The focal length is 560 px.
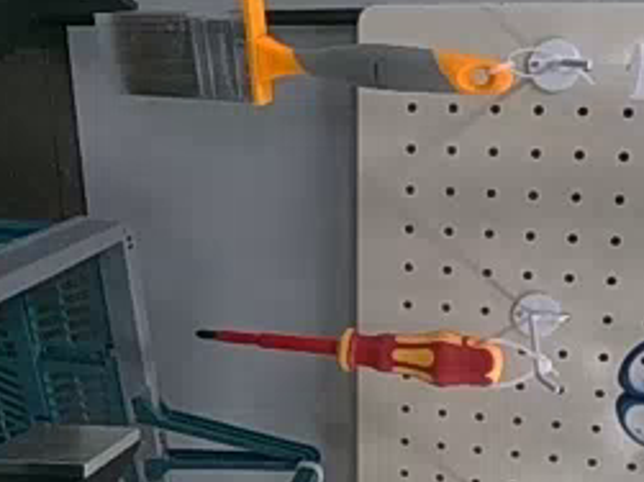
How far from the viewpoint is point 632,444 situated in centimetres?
38.5

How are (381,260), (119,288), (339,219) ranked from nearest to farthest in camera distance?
(119,288)
(381,260)
(339,219)

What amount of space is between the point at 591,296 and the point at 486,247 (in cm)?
8.2

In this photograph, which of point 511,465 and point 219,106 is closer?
point 511,465

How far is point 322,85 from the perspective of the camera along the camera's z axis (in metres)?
0.429

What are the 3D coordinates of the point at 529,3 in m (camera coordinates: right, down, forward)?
(0.134, -0.155, 0.340)

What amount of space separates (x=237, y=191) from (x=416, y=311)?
179 mm

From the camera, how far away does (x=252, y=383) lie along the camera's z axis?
51.8cm

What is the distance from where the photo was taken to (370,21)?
378mm

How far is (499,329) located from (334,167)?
6.95 inches

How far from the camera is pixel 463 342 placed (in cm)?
32.6

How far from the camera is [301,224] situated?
0.463 meters

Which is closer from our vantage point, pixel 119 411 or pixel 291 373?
pixel 119 411

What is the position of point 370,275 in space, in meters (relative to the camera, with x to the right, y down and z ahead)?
(0.038, 0.026, 0.419)

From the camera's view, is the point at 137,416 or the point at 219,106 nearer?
the point at 137,416

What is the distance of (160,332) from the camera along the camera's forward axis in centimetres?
53.3

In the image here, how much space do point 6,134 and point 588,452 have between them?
520 millimetres

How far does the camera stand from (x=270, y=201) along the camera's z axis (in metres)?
0.467

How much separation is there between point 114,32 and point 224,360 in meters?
0.291

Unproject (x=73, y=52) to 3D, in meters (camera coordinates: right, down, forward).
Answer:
(-0.202, -0.156, 0.490)

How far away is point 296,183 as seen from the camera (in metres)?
0.455

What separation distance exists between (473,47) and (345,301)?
8.85 inches

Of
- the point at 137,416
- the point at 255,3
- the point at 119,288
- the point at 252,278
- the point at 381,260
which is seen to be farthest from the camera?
the point at 252,278
